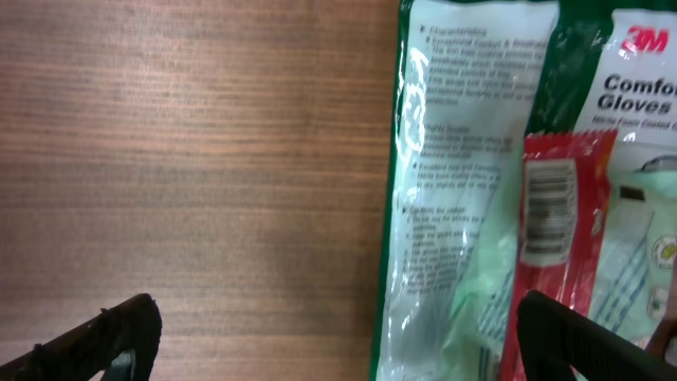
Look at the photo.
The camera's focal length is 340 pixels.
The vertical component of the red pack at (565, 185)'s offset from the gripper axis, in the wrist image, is 0.03 meters up.
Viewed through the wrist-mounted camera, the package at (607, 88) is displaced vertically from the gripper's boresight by 0.05 meters up.
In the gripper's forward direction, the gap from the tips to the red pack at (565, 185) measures 0.02 meters.
